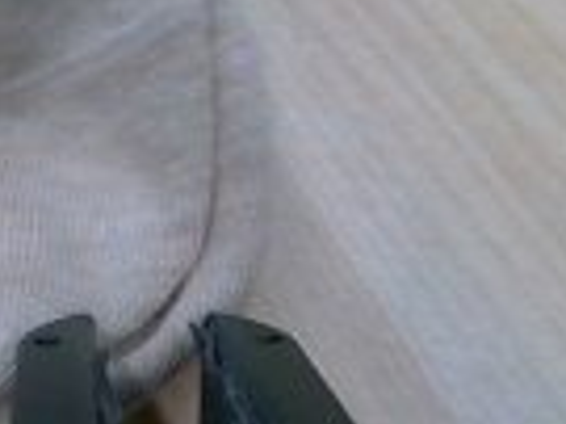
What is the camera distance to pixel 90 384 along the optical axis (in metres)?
0.078

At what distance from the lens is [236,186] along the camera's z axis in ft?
0.325

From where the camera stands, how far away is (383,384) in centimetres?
12.3

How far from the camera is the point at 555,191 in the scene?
0.139 m

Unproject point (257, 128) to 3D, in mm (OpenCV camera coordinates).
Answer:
(-3, -9, 101)

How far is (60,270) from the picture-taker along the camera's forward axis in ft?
0.308

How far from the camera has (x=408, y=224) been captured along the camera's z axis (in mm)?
134

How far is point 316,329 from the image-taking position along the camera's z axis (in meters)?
0.125

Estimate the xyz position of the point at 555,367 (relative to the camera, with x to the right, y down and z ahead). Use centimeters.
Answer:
(3.4, 2.1, 12.8)

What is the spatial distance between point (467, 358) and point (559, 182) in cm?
3.0

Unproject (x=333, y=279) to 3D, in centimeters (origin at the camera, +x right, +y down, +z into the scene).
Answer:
(0.6, 0.9, 12.8)

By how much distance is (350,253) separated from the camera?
130 millimetres

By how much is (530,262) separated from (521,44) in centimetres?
3.5

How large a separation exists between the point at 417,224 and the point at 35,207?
0.192 feet

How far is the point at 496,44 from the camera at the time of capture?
149 millimetres

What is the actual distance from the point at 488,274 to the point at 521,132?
0.90 inches
